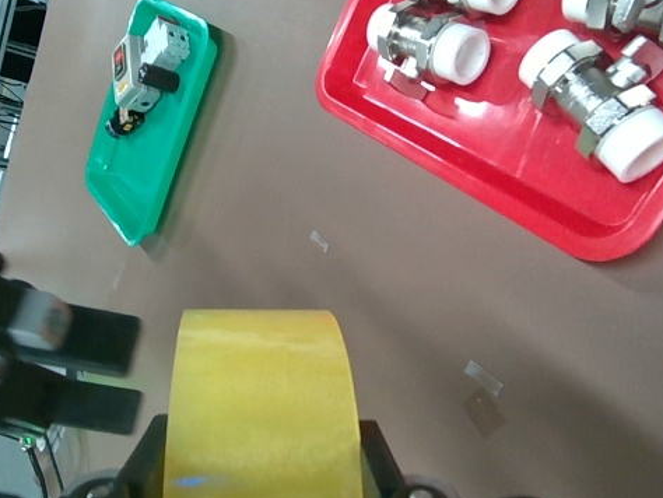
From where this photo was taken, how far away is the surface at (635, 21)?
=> roughly 31.0cm
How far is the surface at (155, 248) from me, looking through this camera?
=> roughly 78.3cm
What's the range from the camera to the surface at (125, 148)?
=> roughly 88.3cm
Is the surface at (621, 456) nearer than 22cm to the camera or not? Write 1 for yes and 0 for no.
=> 0
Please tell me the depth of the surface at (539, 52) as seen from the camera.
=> roughly 34.7cm
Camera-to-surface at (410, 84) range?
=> roughly 45.4cm
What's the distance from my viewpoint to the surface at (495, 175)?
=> roughly 40.5cm
